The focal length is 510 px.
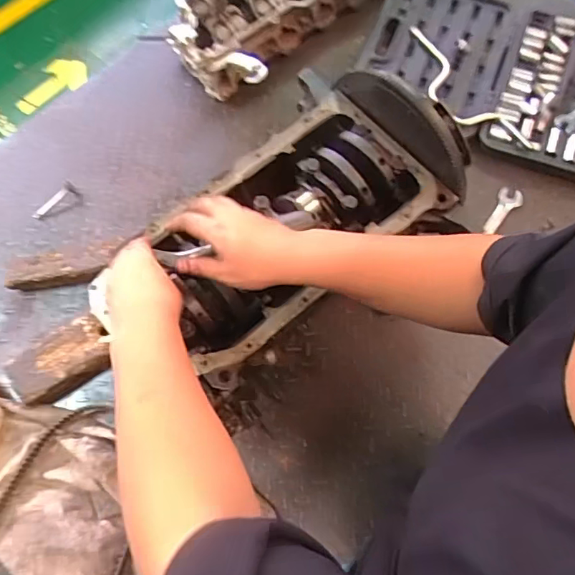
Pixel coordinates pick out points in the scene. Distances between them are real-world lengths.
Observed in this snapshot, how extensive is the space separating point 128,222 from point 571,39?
96.6 cm

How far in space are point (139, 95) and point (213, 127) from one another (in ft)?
0.587

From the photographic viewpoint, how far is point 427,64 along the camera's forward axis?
105.3 centimetres

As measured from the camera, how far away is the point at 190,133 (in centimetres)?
108.3

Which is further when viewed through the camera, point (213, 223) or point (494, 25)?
point (494, 25)

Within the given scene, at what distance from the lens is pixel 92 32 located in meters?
2.125

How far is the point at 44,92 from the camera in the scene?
1.924 meters

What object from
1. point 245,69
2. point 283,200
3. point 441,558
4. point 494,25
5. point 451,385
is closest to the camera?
point 441,558

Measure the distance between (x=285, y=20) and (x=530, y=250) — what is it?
31.66 inches

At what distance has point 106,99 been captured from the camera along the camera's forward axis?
1101 mm

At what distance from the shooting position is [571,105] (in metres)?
1.003

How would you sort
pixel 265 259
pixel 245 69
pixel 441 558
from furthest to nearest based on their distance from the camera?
pixel 245 69 > pixel 265 259 > pixel 441 558

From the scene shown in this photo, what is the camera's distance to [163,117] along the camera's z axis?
43.14 inches

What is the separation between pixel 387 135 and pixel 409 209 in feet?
0.401

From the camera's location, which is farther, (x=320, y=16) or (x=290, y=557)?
(x=320, y=16)

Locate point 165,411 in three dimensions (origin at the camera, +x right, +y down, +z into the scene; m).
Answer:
(-0.096, 0.097, 0.401)

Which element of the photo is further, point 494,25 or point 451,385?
point 494,25

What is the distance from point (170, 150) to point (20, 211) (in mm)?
323

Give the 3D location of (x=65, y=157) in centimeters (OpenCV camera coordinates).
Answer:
(-45.8, -26.9, 105.3)

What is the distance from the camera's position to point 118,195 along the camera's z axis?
40.50 inches

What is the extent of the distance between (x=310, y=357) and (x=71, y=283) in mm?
472

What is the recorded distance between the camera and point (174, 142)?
3.526 feet

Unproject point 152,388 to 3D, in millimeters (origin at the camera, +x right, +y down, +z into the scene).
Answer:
(-109, 82, 413)
